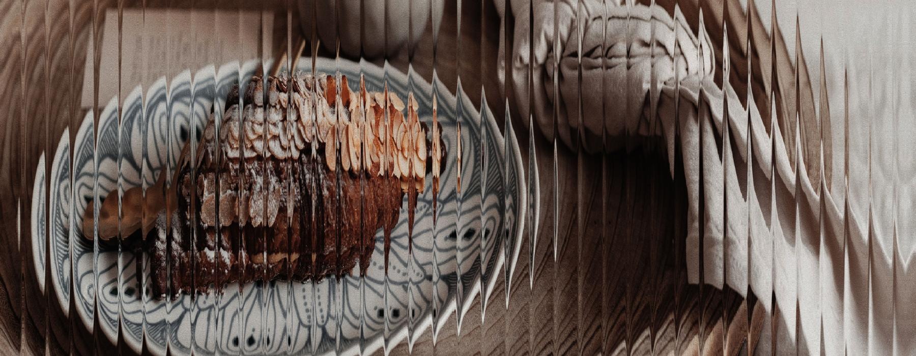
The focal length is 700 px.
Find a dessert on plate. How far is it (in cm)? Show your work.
Location: (280, 187)
Opposite edges: (88, 237), (439, 127)
Apparent size = √((439 - 88)² + (237 - 127)²) = 368 px
Real size ≈ 15.0 cm
Distance from the camera = focal length × real size / apparent size = 700 × 15.0 / 368 = 28.5 cm
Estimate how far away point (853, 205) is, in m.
0.29
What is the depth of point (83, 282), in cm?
29.7
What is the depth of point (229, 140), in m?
0.29
